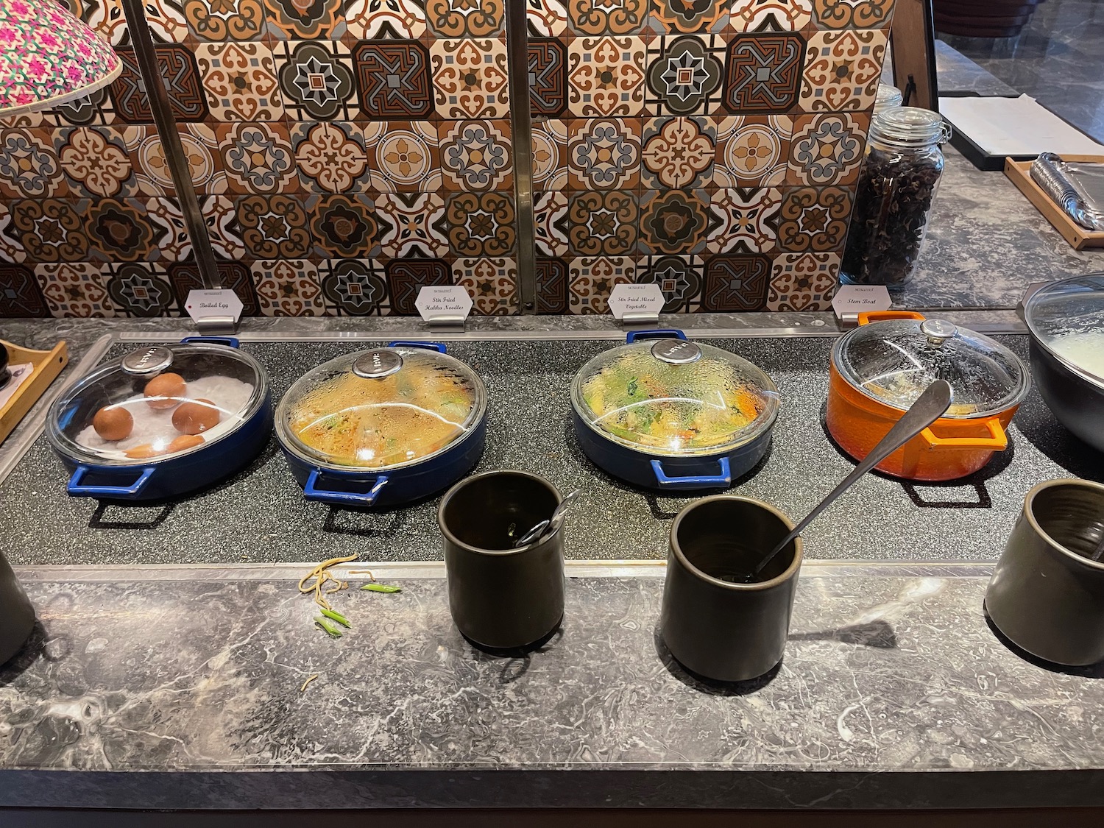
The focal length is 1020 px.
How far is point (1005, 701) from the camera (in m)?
1.07
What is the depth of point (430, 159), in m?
1.49
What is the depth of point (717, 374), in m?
1.35
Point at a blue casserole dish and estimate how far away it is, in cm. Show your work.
Position in the image: (154, 425)
Edges: (57, 454), (267, 388)
Apparent span = √((267 - 57)² + (454 - 388)²) = 220 px
True span ≈ 28.3 cm
Distance = focal length × true span / apparent span = 1020 × 28.3 / 220 = 131.2 cm
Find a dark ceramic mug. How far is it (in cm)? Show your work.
Position in the image: (721, 603)
Edges: (721, 680), (734, 494)
Apparent span = √((734 - 721)² + (680 - 494)²) = 186 px
True span ≈ 19.2 cm
Distance = focal length × true span / apparent span = 1020 × 19.2 / 186 = 105.3 cm
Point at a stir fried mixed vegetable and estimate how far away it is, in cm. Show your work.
Position in the image: (670, 402)
Edges: (582, 393), (763, 408)
Apparent span = √((763 - 582)² + (408 - 393)²) = 182 px
True span ≈ 23.3 cm
Distance = focal length × true span / apparent span = 1020 × 23.3 / 182 = 130.6 cm
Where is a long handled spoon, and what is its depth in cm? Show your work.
Position in the image: (880, 453)
Edges: (752, 574), (949, 386)
Apparent span = √((949 - 752)² + (574 - 386)²) = 272 px
True span ≈ 27.1 cm
Distance = focal length × true span / apparent span = 1020 × 27.1 / 272 = 101.6 cm
